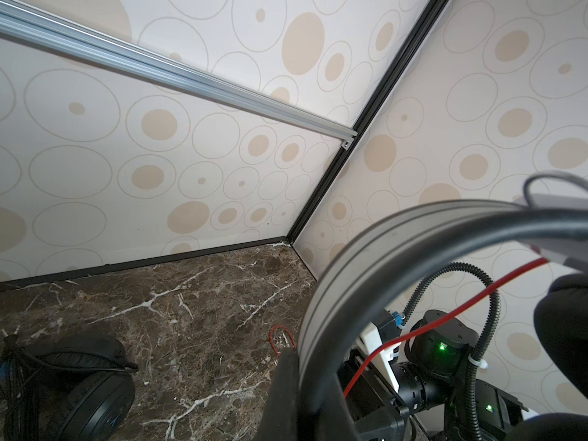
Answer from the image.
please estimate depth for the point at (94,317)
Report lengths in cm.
approx. 48.1 cm
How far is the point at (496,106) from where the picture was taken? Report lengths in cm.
approx. 55.0 cm
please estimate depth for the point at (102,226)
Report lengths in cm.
approx. 52.6 cm
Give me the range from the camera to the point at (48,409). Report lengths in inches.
approx. 14.7 in
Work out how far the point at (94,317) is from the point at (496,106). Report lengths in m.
approx. 0.943 m
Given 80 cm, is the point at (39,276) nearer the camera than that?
yes
